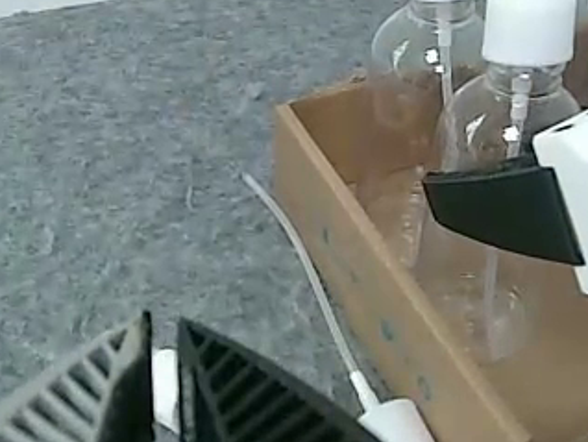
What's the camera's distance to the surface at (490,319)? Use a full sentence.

From the lens, the surface at (490,319) is about 270 millimetres away.

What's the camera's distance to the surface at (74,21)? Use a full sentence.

From the lens, the surface at (74,21) is about 363 millimetres away.

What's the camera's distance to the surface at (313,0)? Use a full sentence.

From the lens, the surface at (313,0) is about 389 millimetres away.

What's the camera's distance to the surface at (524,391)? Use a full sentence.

From the lens, the surface at (524,391) is about 258 millimetres away.

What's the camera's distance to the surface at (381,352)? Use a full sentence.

From the lens, the surface at (381,352) is about 248 millimetres away.

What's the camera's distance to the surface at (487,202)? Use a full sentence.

From the lens, the surface at (487,202) is about 198 millimetres away.

